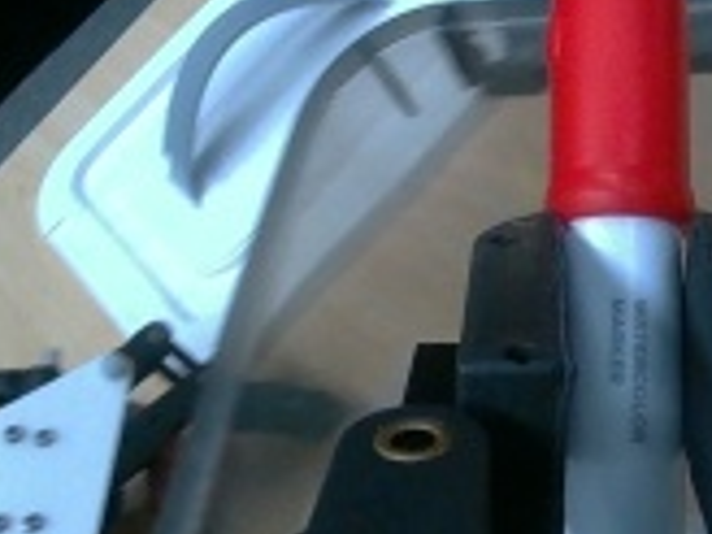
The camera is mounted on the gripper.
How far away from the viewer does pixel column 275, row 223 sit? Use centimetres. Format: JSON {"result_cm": 23.2}
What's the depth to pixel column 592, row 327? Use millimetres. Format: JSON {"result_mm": 106}
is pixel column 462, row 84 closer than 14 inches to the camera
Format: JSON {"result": true}
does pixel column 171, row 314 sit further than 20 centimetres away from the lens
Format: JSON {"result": true}
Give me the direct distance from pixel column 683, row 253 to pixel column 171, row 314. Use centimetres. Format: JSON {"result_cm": 32.0}
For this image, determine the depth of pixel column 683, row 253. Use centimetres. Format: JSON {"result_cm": 11.2}
